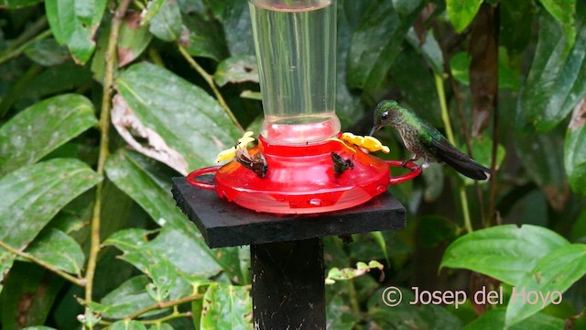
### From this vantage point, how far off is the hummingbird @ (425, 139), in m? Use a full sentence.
The depth at the hummingbird @ (425, 139) is 1.25 m.

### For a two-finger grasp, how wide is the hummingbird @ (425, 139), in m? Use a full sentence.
The true width of the hummingbird @ (425, 139) is 0.04 m.

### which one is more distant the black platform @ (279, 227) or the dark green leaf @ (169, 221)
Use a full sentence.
For the black platform @ (279, 227) versus the dark green leaf @ (169, 221), the deeper object is the dark green leaf.

